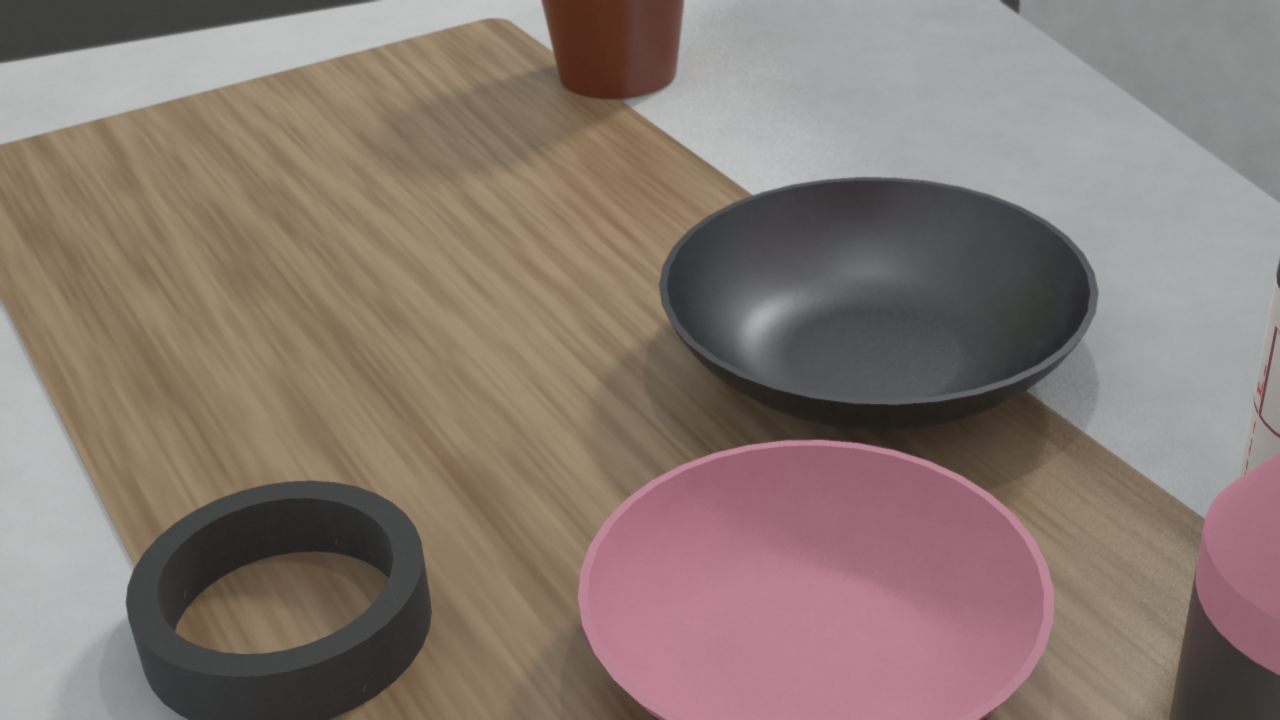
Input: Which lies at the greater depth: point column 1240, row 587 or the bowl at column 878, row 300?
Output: It would be the bowl at column 878, row 300.
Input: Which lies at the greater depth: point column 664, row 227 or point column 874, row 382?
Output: It would be point column 664, row 227.
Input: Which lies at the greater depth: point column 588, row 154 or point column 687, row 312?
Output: It would be point column 588, row 154.
